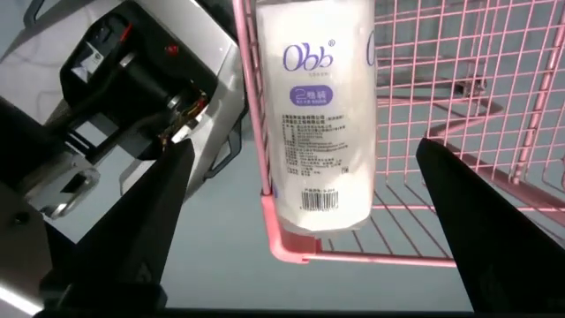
From where this photo was taken, how far away is the purple label at (312, 95)?
=> 162 millimeters
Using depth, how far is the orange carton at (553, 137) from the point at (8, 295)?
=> not in the image
distance camera the point at (228, 100)
=> 705 millimeters
